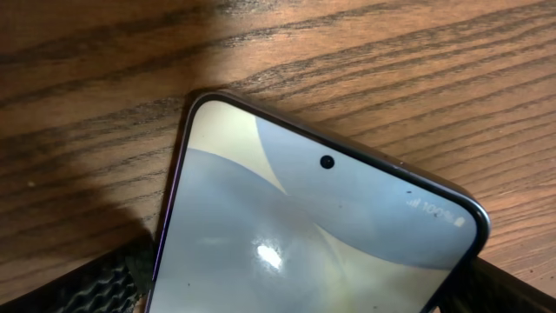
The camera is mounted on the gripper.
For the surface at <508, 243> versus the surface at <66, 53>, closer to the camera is the surface at <66, 53>.
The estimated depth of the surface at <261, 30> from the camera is 74 millimetres.
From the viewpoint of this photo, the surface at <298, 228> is 84 millimetres away.
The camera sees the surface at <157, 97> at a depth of 74 millimetres.
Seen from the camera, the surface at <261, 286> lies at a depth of 94 millimetres.
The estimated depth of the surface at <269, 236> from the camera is 87 millimetres.
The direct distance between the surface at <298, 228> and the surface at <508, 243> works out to 183 millimetres.
